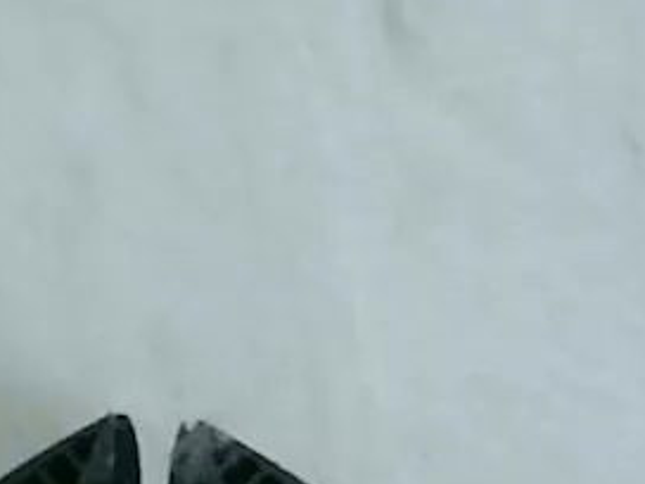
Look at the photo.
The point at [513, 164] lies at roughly 0.196 m from the camera.
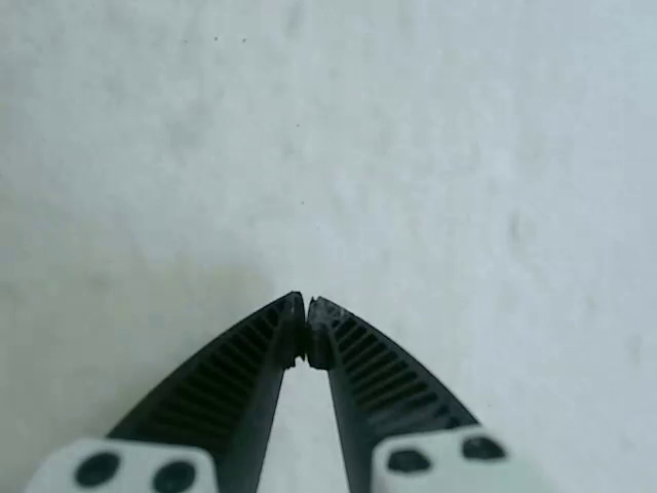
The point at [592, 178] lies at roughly 0.223 m from the camera.
